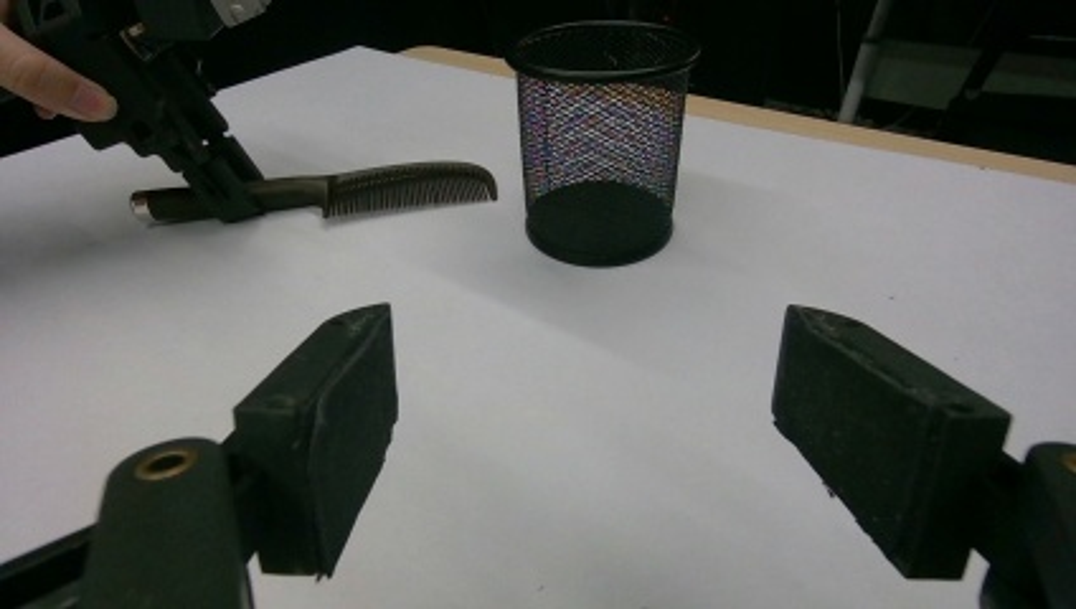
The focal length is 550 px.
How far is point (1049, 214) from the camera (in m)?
0.307
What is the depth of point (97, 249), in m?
0.323
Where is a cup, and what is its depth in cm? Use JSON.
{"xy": [584, 135], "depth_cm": 24.4}
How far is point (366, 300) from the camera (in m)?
0.279
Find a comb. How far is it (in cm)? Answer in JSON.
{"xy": [437, 183], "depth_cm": 35.0}
